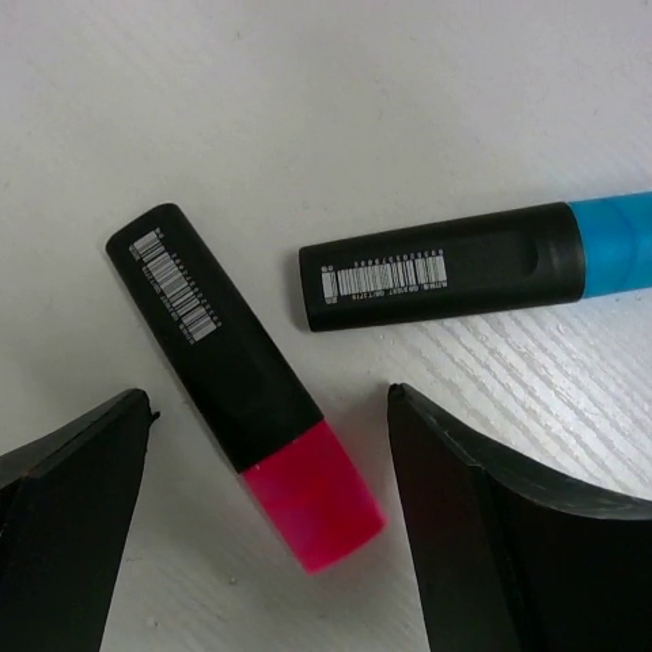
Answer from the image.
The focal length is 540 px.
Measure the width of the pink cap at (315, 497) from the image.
2.5 cm
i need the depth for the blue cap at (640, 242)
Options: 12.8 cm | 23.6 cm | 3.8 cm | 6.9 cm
12.8 cm
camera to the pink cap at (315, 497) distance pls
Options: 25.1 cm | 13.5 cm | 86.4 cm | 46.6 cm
13.5 cm
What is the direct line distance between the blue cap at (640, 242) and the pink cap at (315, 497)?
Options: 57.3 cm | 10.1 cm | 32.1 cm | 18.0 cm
10.1 cm
